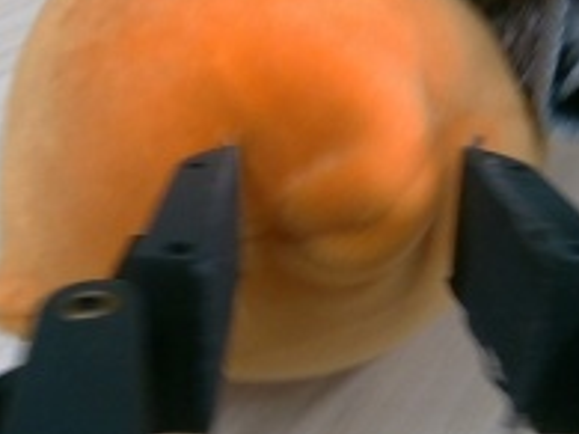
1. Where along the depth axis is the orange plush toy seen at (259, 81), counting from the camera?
4.2 inches
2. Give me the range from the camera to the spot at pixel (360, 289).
4.8 inches
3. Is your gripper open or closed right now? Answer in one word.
Open
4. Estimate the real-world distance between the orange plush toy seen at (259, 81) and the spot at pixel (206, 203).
1.2 inches
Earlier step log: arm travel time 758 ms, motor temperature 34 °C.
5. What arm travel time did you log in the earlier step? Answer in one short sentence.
The logged arm travel time was 758 ms.
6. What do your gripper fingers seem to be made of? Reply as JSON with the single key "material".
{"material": "plastic"}
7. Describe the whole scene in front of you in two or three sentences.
A rounded, soft-looking orange object fills most of the view, with a raised bump near its middle. My two dark gripper fingers reach in from the lower left and the right. The object is on a pale greyish surface, and something dark and blurry is in the top right corner.
